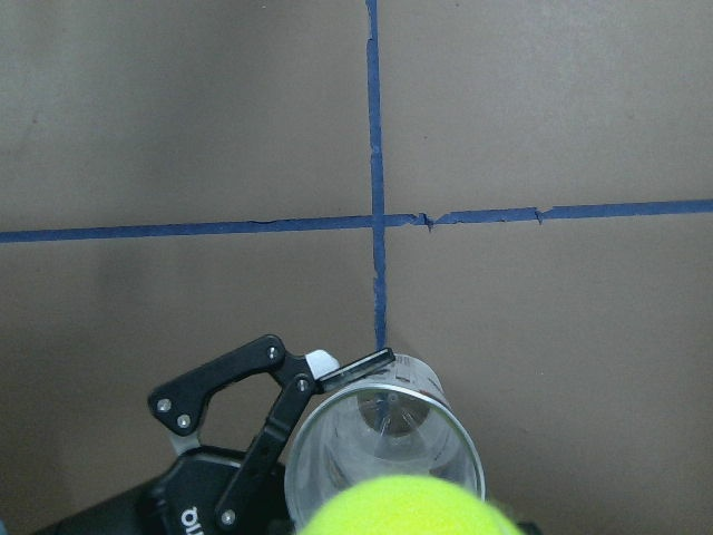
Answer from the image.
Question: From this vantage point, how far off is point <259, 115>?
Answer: 45.2 centimeters

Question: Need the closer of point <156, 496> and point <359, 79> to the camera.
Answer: point <156, 496>

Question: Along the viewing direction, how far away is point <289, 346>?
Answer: 42.0 centimeters

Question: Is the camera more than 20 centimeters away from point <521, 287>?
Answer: yes

